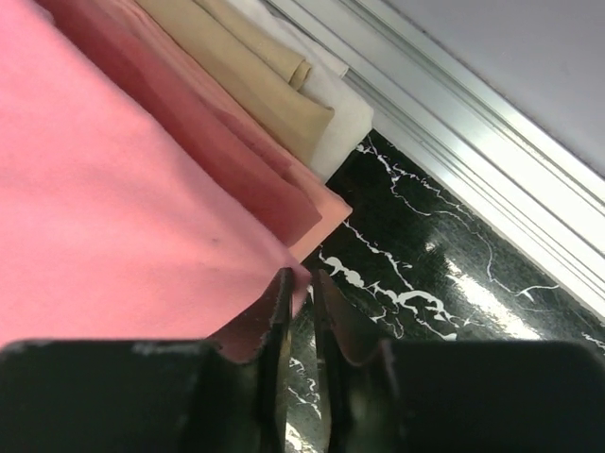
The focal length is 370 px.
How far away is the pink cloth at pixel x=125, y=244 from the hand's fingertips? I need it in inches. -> 2.9
